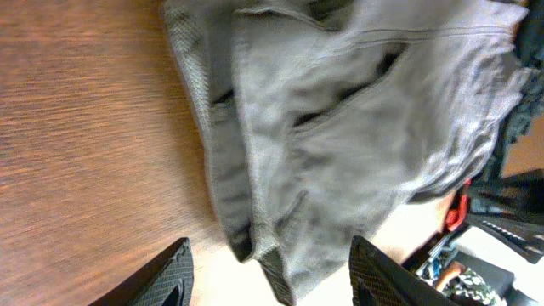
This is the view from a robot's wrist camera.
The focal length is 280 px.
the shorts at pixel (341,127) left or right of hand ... Right
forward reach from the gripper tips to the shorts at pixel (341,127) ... 6 in
